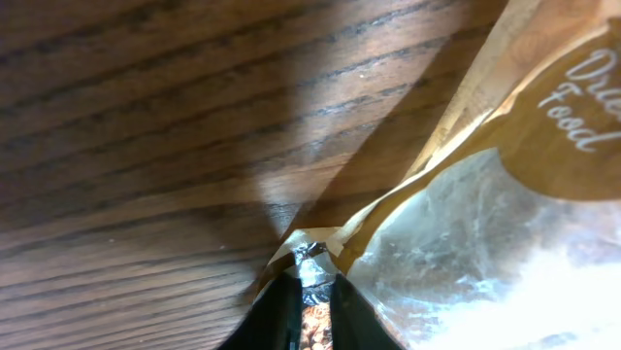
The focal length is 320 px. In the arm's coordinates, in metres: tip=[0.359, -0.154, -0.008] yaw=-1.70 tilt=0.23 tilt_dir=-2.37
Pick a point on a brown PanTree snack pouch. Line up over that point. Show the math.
Brown PanTree snack pouch: pixel (477, 256)
Going straight down, the gripper lands at: (309, 287)
Offset right in the picture ≈ 0.047 m
Offset up in the picture ≈ 0.014 m
Picture right, in the arm's axes = (cos(yaw), sin(yaw)) = (cos(-1.70), sin(-1.70)) = (-0.129, -0.992)
Picture up, in the arm's axes = (-sin(yaw), cos(yaw)) = (0.992, -0.129)
Move = offset right × picture right + offset up × picture up = 0.047 × (-0.129, -0.992) + 0.014 × (0.992, -0.129) = (0.008, -0.048) m
Goal = tip + move = (0.359, -0.154) + (0.008, -0.048) = (0.367, -0.202) m
Distance to move = √(0.008² + (-0.048)²) = 0.049 m
Lined up before the move (within 0.02 m)? 0.049 ≥ 0.02, so no
